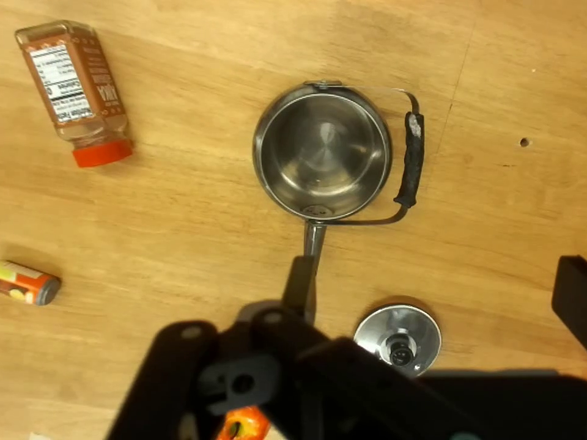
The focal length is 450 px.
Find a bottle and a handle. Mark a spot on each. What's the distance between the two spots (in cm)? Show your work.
Bottle: pixel (59, 43), depth ≈ 33.4 cm
Handle: pixel (414, 120), depth ≈ 34.3 cm
Gap across the image ≈ 27.1 cm
Depth gap = 34.3 − 33.4 = 0.9 cm
Straight-line distance = √(gap across the image² + depth gap²) = √(27.1² + 0.9²) = 27.1 cm
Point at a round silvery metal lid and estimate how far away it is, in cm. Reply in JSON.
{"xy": [398, 332], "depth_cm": 47.2}
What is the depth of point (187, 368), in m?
0.093
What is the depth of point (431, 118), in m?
0.408
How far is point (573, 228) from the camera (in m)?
0.456
